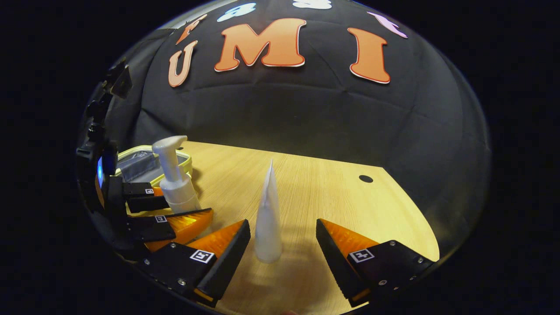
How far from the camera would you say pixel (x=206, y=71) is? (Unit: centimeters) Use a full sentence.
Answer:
The camera sees pixel (x=206, y=71) at a depth of 41.1 centimetres.
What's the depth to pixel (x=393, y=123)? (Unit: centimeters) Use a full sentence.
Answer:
The range from the camera to pixel (x=393, y=123) is 38.2 centimetres.
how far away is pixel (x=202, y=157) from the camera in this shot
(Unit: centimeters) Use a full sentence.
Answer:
Measured from the camera, pixel (x=202, y=157) is 49.8 centimetres away.
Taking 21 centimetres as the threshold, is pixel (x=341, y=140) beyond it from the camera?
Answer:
Yes
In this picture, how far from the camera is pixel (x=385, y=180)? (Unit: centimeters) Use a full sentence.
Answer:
The distance between the lens and pixel (x=385, y=180) is 39.5 centimetres.
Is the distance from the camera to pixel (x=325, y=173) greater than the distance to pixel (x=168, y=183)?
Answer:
Yes
